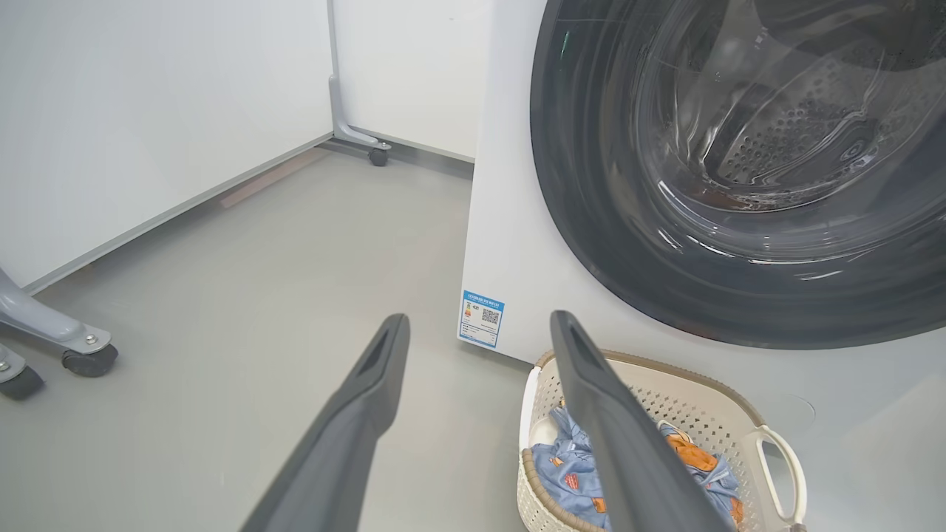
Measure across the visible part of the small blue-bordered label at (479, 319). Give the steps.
Actual size: about 5.9 cm
Endpoints: (460, 316), (499, 323)
Size in the image = sqrt((499 - 460)^2 + (323 - 316)^2) = 40 px
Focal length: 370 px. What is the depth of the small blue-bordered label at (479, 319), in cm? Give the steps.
Distance = focal length * actual size / size in the image = 370 * 5.9 / 40 = 54.6 cm
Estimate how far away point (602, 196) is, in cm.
37.2
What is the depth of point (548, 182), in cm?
36.1
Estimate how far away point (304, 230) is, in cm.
82.8
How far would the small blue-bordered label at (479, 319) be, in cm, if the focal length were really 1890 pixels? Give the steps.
Distance = focal length * actual size / size in the image = 1890 * 5.9 / 40 = 278.8 cm
